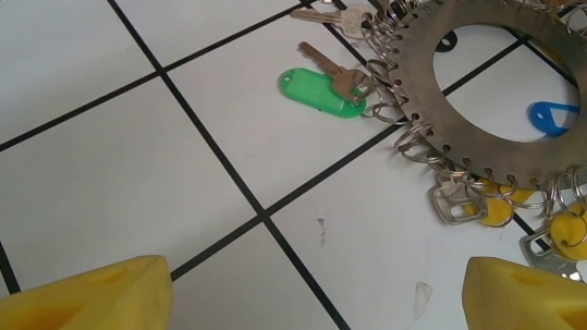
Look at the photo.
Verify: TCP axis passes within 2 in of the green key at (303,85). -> Yes.
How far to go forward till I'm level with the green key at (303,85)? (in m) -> 0.151
